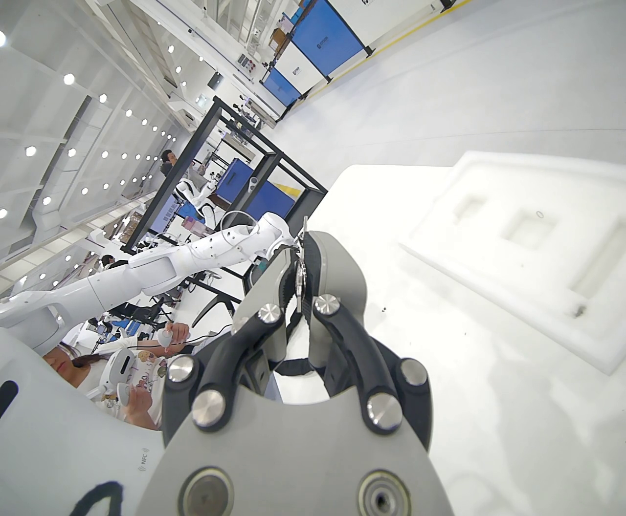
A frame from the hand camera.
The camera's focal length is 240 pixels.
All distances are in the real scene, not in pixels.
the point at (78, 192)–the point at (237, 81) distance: 405 centimetres
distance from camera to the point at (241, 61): 411 centimetres
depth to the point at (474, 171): 38 centimetres
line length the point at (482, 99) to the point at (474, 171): 133 centimetres
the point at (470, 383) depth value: 27 centimetres
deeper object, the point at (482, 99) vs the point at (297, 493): The point at (482, 99)
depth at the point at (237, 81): 416 centimetres
